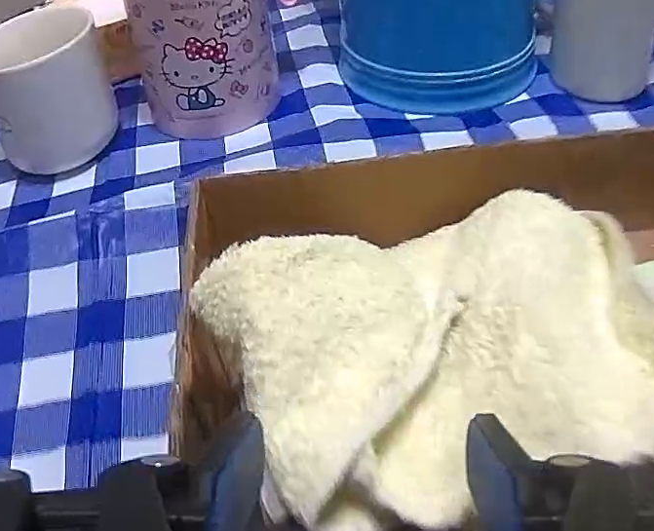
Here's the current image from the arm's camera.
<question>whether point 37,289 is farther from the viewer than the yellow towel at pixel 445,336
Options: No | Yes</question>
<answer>Yes</answer>
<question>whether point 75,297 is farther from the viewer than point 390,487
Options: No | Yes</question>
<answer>Yes</answer>
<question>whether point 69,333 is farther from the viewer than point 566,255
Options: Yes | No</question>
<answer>Yes</answer>
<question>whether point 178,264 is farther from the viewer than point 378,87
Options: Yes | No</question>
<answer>No</answer>
